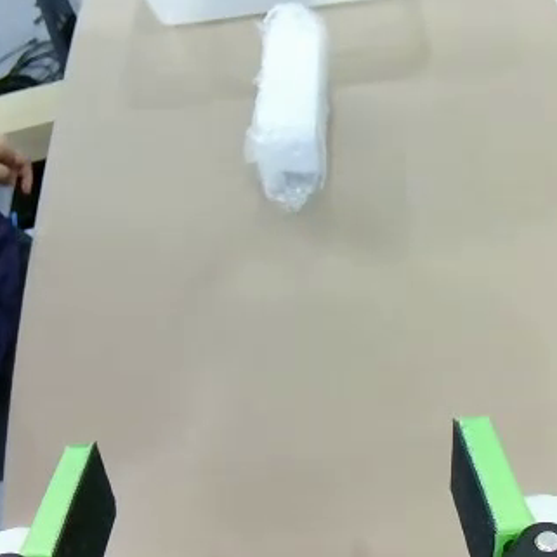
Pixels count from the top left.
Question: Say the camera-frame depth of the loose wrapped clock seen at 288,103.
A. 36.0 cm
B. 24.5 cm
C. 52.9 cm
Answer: C. 52.9 cm

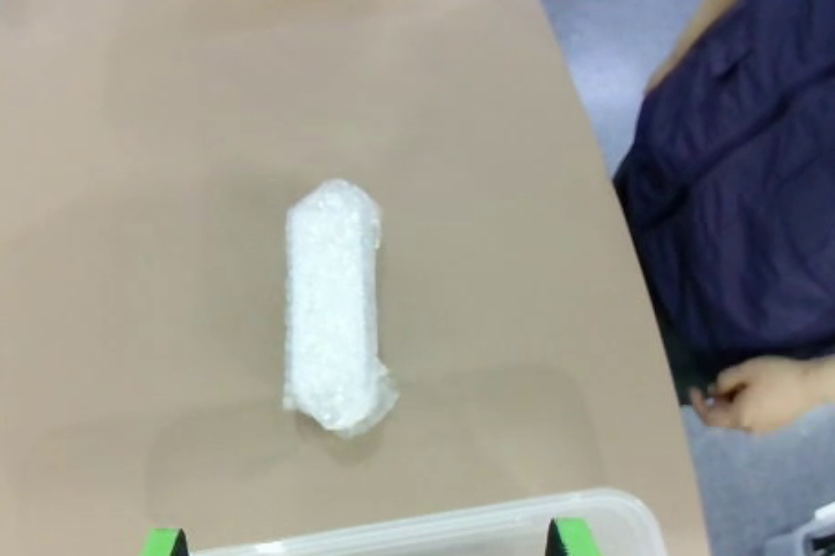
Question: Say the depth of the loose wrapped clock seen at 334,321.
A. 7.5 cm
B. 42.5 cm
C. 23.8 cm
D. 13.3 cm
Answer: B. 42.5 cm

